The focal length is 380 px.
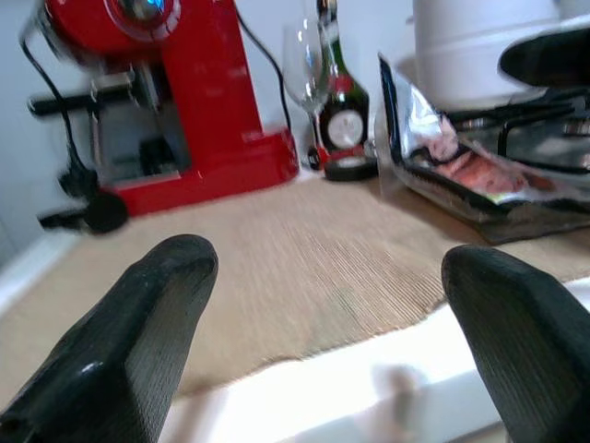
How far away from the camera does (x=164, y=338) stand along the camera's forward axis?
2.85 inches

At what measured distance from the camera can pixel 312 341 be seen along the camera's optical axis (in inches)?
7.40

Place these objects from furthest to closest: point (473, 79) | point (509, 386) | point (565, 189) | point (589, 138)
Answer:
1. point (473, 79)
2. point (589, 138)
3. point (565, 189)
4. point (509, 386)

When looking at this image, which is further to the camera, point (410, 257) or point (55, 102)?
point (55, 102)

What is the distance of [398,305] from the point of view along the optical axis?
0.664 feet

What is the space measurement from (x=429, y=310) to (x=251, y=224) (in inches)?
8.14

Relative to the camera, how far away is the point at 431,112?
1.126 ft

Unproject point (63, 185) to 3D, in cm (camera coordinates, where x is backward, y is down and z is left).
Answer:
(-48.9, -4.8, 30.8)

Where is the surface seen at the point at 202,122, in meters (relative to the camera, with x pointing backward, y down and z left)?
(-0.445, -0.120, 0.113)

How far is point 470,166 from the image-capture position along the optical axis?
0.876 ft

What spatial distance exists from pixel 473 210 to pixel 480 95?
0.337 metres

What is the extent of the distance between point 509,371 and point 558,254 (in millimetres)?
178

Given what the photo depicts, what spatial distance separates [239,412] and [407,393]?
0.071m

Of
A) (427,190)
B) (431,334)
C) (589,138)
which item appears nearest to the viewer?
(431,334)

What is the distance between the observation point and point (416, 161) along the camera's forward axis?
30.7 cm

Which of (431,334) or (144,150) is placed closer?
(431,334)

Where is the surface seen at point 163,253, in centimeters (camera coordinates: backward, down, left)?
(-8.3, 0.7, 3.0)

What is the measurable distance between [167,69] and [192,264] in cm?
40.5

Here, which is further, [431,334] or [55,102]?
[55,102]

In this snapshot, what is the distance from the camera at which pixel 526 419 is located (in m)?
0.069

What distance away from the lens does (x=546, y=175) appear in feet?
0.784

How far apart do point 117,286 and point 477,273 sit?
77 mm

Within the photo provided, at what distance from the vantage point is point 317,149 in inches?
20.45
